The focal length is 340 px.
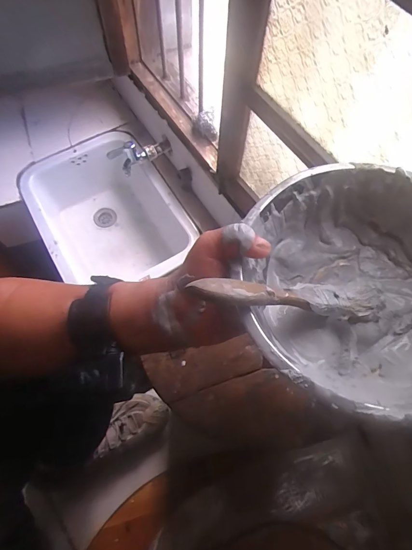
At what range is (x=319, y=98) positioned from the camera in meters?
0.439

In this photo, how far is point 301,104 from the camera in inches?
18.67

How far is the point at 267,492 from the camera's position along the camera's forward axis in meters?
0.587

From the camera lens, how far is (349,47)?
1.225 feet

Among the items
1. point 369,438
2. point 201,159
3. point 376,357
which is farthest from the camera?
point 201,159

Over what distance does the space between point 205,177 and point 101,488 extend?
0.723 m

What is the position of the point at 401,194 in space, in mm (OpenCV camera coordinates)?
(171, -70, 299)

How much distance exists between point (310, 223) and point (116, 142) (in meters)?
0.845

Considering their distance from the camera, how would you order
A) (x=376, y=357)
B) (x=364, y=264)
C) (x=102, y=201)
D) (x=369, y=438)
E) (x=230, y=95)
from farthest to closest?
(x=102, y=201)
(x=369, y=438)
(x=230, y=95)
(x=364, y=264)
(x=376, y=357)

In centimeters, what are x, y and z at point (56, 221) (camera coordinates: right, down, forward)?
(-45.5, -16.4, 104.0)

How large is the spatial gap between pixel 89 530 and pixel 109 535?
38 mm

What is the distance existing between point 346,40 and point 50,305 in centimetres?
40.9

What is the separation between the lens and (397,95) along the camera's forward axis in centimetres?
35.8

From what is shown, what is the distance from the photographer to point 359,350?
0.283 meters

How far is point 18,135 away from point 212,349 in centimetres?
90.8

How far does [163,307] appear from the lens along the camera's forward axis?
273 mm

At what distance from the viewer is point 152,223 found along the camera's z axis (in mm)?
1067

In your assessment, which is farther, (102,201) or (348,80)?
(102,201)

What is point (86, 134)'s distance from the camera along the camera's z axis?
3.314 ft

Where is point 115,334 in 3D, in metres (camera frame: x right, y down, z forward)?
(-0.075, 0.049, 0.283)

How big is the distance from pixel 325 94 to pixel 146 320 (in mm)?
358

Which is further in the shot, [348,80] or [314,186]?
[348,80]

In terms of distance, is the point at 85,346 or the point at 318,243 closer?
the point at 85,346
